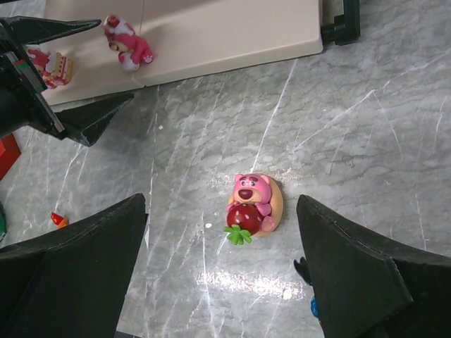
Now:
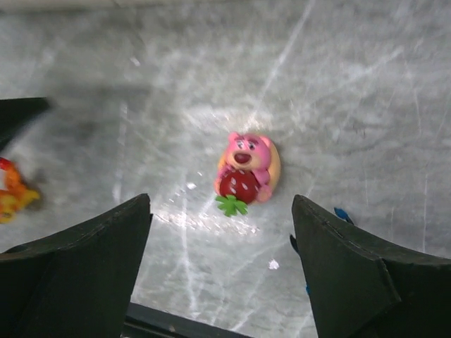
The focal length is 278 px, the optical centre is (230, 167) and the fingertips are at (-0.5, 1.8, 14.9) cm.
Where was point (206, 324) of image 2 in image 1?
out of view
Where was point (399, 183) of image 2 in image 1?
[392, 205]
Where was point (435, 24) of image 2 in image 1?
[396, 68]
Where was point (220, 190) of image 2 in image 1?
[227, 222]
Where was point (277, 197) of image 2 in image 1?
[283, 228]
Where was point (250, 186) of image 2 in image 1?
[252, 216]
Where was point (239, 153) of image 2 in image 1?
[242, 189]
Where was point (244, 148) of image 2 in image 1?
[246, 185]
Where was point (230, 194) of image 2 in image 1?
[235, 224]
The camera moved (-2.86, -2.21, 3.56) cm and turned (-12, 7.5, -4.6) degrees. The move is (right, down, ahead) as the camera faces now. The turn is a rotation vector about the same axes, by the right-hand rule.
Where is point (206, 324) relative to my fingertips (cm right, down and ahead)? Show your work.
In image 1: out of view, so can't triangulate
Depth by eye ≈ 27.1 cm
Right of the camera = (x - centre x) * depth / focal length = (206 - 230) * 27.1 / 278 = -2.3 cm
Down from the camera = (y - centre y) * depth / focal length = (324 - 167) * 27.1 / 278 = 15.3 cm
From the fingertips = (right, down, depth) - fingertips = (-2.3, 15.3, 27.1) - (-0.5, 1.8, 14.9) = (-1.8, 13.5, 12.2) cm
Between the fingers? no
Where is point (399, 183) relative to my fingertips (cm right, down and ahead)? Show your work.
In image 1: (392, 205)
Lens distortion: small
Without the rotation = (392, 205) rotated by (12, -7.5, 4.6) degrees = (344, 156)
Shift in x = 344 - 399 = -55 px
Pixels from centre = 344 - 230 = 114 px
Depth = (focal length * move right - pixels from centre * move ahead) / shift = (278 * (-2.86) - 114 * 3.56) / (-55) = (-795.08 - 405.84) / (-55) = -1200.92 / (-55) = 21.8 cm
Right of the camera ≈ 13.4 cm
Down from the camera ≈ 1.3 cm
From the fingertips = (right, down, depth) - fingertips = (13.4, 1.3, 21.8) - (-0.5, 1.8, 14.9) = (13.9, -0.5, 6.9) cm
Between the fingers? no
